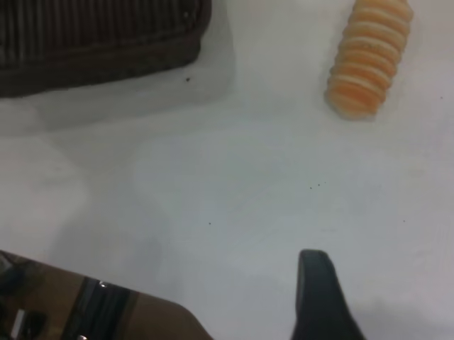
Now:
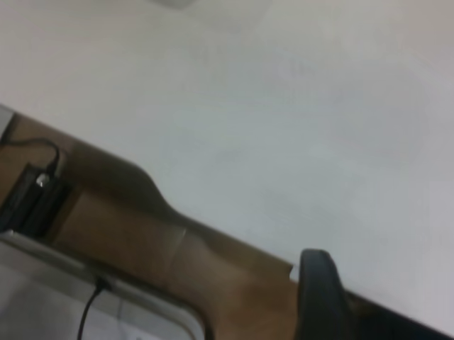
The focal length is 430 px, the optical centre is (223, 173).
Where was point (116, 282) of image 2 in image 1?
out of view
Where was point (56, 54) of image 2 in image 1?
[100, 212]
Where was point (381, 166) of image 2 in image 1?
[420, 273]
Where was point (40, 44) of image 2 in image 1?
[86, 206]
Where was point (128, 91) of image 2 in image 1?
[166, 236]
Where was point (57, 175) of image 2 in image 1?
hidden
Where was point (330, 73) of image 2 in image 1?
[350, 187]
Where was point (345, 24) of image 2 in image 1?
[354, 138]
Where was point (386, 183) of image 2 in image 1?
[429, 290]
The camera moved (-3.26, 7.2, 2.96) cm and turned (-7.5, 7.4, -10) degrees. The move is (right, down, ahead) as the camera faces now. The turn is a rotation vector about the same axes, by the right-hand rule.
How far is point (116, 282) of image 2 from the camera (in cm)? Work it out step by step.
In image 1: out of view, so can't triangulate
Depth: about 78.4 cm
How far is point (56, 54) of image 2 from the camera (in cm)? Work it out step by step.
In image 1: (100, 212)
Lens distortion: small
Without the rotation = (100, 212) rotated by (7.5, -7.4, 10) degrees = (37, 128)
Parallax in y = 128 - 54 = 74 px
Pixels from centre = 128 - 173 = -45 px
Depth = (focal length * move down - pixels from centre * move ahead) / parallax = (430 * 7.2 - (-45) * 2.96) / 74 = (3096 - (-133.2)) / 74 = 3229.2 / 74 = 43.6 cm
